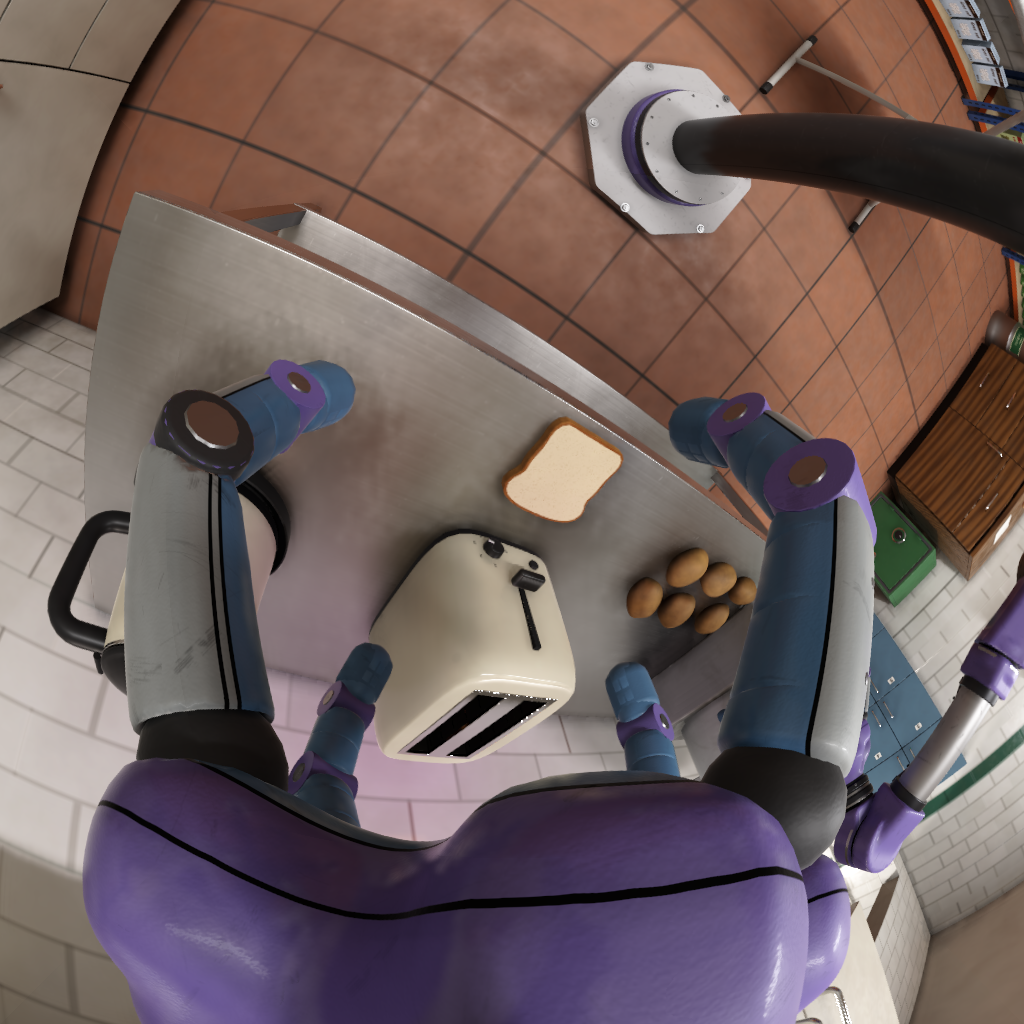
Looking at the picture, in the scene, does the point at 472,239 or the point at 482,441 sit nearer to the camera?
the point at 482,441

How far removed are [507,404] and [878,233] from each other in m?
1.847

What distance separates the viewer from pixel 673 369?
4.366 ft

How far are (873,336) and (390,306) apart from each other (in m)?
2.060

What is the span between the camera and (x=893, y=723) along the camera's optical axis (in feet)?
5.477

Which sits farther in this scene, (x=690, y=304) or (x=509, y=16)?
(x=690, y=304)

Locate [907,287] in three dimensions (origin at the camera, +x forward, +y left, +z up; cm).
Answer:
(121.1, -175.9, 99.8)

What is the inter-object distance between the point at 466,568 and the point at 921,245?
7.563ft

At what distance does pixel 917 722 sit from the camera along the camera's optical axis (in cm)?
154.4

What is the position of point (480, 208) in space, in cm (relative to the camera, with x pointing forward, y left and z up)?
(91.5, 7.8, 75.4)

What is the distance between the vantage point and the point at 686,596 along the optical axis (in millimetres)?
678

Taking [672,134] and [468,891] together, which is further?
[672,134]

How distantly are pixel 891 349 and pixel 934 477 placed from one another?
2.861ft

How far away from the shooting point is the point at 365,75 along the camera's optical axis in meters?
0.620

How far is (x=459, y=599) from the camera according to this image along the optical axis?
0.427 m

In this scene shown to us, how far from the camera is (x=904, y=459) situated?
1913 mm

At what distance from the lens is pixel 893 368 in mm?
1498

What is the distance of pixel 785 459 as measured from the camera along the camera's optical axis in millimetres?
82

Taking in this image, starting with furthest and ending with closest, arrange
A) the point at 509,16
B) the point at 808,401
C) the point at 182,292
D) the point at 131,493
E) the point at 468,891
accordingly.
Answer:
the point at 808,401 → the point at 509,16 → the point at 131,493 → the point at 182,292 → the point at 468,891

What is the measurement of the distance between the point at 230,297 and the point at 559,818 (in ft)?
1.339

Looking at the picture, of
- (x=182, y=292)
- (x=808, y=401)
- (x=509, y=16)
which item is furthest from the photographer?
(x=808, y=401)

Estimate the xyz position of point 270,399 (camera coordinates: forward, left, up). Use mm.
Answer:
(93, 58, 27)

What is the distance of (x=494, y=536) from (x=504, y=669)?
17.6cm
